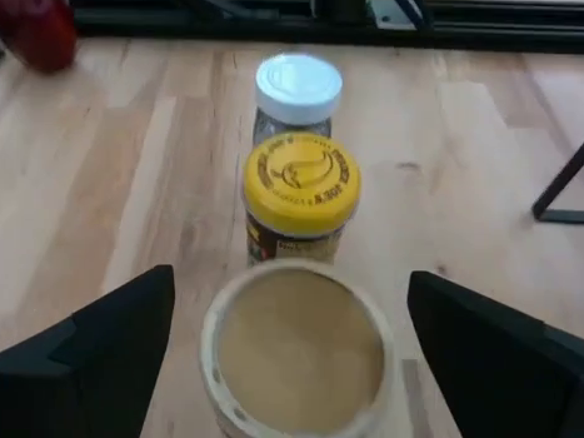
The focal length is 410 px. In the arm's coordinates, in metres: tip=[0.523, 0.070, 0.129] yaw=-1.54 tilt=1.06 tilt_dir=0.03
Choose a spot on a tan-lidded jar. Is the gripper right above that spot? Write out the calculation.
Tan-lidded jar: pixel (294, 337)
Going straight down, the gripper lands at: (288, 336)
Gap right in the picture ≈ 0.002 m
Gap up in the picture ≈ 0.001 m
Picture right, in the arm's axes = (cos(yaw), sin(yaw)) = (cos(-1.54), sin(-1.54)) = (0.031, -1.000)
Picture up, in the arm's axes = (-sin(yaw), cos(yaw)) = (1.000, 0.031)
Move = gap right × picture right + gap up × picture up = 0.002 × (0.031, -1.000) + 0.001 × (1.000, 0.031) = (0.001, -0.002) m
Goal = tip + move = (0.523, 0.070) + (0.001, -0.002) = (0.524, 0.068) m
Distance to move = √(0.001² + (-0.002)²) = 0.002 m
Lined up (within 0.02 m)? 0.002 < 0.02, so yes
